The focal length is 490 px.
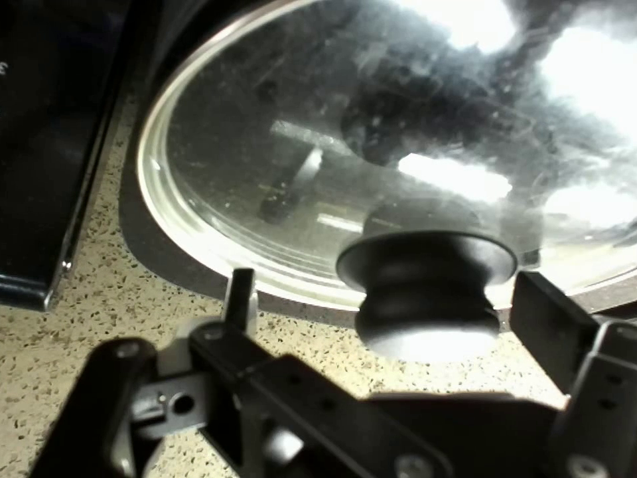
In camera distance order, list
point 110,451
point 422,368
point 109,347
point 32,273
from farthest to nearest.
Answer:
point 422,368 > point 32,273 > point 109,347 > point 110,451

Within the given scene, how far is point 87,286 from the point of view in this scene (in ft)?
0.968

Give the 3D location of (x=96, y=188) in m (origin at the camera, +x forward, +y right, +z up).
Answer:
(0.219, -0.102, 0.023)

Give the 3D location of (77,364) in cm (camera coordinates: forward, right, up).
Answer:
(27.8, -14.1, -7.4)

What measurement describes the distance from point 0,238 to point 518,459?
187 millimetres

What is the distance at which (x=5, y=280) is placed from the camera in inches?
7.13

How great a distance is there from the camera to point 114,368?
0.100 metres

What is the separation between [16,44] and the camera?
0.607ft

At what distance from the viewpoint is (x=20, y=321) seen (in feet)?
0.893

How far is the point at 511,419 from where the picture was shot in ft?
0.303

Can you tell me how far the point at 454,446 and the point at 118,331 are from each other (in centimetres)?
25.7

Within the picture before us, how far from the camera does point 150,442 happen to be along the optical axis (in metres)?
0.109

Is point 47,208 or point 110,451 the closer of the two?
point 110,451

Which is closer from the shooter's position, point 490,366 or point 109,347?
point 109,347

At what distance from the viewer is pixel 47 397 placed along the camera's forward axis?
0.266 meters

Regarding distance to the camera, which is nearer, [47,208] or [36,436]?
[47,208]

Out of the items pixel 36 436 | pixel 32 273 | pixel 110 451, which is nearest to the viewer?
pixel 110 451

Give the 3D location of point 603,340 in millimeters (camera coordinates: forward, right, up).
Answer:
(116, 66, -24)

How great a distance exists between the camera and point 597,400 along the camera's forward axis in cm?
8.8

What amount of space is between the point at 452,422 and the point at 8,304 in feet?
0.566

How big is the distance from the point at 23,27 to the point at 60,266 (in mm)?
95

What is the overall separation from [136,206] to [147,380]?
0.117m

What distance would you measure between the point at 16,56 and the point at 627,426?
8.73 inches
